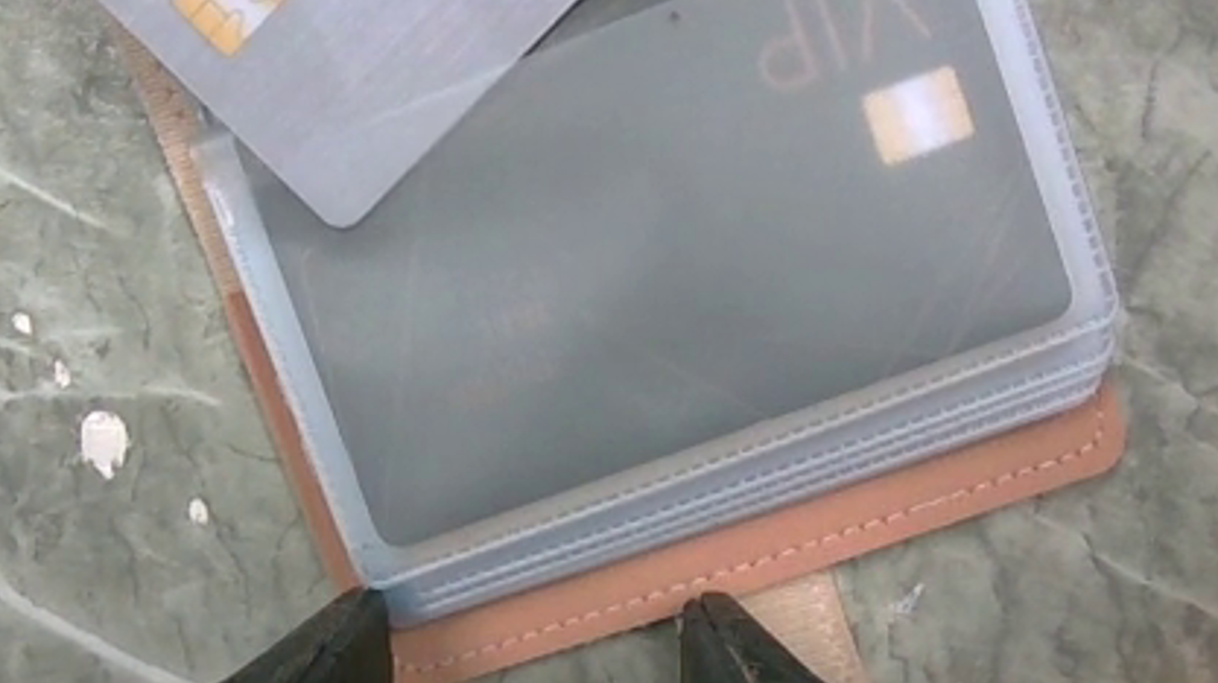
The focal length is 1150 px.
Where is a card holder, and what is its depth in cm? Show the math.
Pixel: (752, 252)
Endpoints: (261, 335), (1040, 58)
Apparent size = sqrt((1040 - 261)^2 + (335 - 58)^2) = 827 px
Real size: about 9.5 cm
Depth = focal length * real size / apparent size = 1150 * 9.5 / 827 = 13.2 cm
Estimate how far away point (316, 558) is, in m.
0.15
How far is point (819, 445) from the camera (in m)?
0.13
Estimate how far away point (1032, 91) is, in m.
0.13
